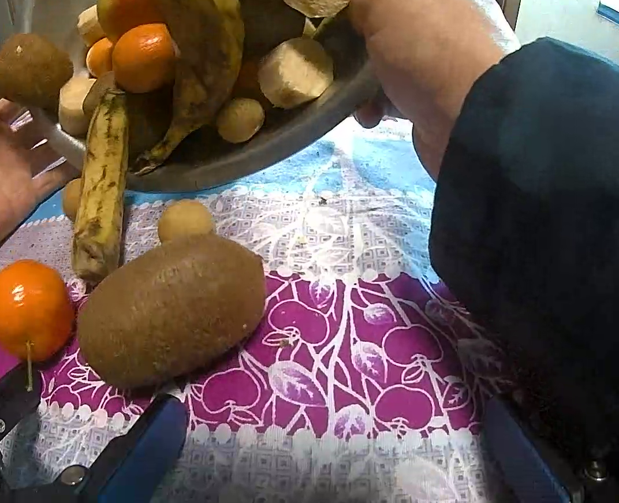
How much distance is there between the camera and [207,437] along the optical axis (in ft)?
0.340

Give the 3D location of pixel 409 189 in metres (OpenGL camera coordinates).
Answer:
(0.054, 0.035, -0.187)

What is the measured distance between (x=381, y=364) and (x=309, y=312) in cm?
3.5

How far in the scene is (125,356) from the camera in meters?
0.095

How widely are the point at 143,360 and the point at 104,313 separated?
0.062 feet

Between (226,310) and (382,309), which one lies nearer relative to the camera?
(226,310)

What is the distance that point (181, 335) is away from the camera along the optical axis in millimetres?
101

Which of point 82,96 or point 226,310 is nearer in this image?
point 226,310

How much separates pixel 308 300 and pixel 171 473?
0.084 m

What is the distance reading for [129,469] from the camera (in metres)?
0.067

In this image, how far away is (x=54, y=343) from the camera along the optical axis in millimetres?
119

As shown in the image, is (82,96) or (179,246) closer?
(179,246)

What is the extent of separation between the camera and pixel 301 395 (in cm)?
11.3

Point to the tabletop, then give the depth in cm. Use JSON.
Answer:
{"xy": [315, 491], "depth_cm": 9.0}

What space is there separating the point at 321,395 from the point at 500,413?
0.195 feet

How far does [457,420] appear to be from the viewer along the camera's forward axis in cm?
10.3

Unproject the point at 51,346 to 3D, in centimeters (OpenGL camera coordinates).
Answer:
(-11.1, -3.5, -11.7)

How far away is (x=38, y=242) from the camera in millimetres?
183
